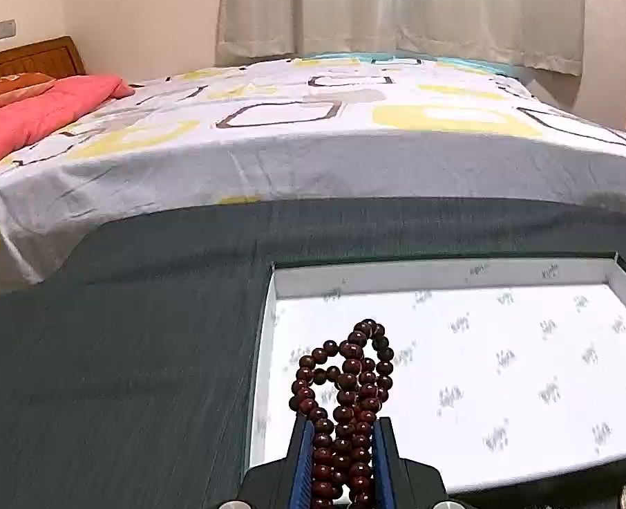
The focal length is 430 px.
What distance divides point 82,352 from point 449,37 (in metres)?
1.871

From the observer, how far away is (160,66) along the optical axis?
1916 mm

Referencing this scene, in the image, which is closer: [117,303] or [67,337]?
[67,337]

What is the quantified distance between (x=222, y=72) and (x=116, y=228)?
4.350 ft

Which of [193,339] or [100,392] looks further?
[193,339]

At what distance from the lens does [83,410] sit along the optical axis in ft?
0.871

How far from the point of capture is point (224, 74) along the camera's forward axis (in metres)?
1.583

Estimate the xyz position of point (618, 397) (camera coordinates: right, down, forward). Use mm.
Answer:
(218, 93, 234)

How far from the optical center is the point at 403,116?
2.136 ft

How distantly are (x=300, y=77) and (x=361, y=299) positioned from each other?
1.078 meters

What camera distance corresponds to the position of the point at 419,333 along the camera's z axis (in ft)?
1.019

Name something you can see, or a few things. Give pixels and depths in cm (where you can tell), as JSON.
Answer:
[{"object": "dark red bead strand", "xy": [346, 433]}, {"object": "counter", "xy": [67, 399], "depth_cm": 27.5}, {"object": "white box", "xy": [481, 378], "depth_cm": 26.6}]

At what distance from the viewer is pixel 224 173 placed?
0.613 metres

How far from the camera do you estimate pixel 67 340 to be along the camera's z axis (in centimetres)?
33.6

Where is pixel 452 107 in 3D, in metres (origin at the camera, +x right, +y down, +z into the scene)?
(0.254, -0.284, 0.739)

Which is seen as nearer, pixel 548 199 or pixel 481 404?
pixel 481 404

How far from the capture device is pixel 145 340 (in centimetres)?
32.9

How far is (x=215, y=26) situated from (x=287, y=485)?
2.138 m
